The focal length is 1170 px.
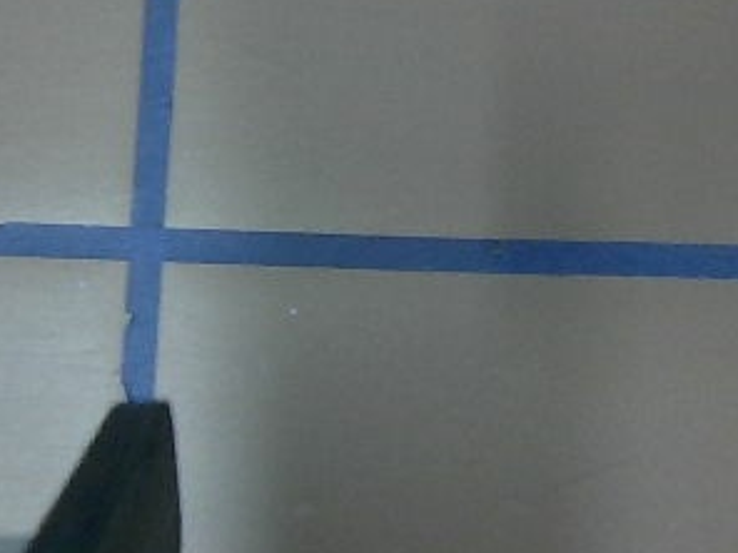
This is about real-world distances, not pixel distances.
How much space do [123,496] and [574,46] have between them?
0.773ft

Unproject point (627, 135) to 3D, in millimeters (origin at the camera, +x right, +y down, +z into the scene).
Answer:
(74, -40, 331)

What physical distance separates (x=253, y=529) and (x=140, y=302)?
7.2cm

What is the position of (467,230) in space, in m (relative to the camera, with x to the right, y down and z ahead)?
(0.028, -0.013, 0.335)

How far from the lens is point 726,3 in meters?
0.327

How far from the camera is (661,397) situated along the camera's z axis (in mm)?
335

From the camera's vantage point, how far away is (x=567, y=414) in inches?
13.26

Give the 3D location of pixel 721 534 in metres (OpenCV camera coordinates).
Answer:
(0.101, 0.074, 0.337)

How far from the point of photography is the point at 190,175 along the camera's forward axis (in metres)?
0.337

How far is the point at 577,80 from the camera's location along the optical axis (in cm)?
33.0

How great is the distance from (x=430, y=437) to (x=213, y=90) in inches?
4.62

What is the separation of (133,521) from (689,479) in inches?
9.37

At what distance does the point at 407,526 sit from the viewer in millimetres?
341

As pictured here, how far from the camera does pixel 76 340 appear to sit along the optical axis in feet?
1.123

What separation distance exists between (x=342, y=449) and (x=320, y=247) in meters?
0.058

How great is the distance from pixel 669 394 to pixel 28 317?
0.606 ft

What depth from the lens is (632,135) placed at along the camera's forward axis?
1.085 feet

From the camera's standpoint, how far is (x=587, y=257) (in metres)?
0.333
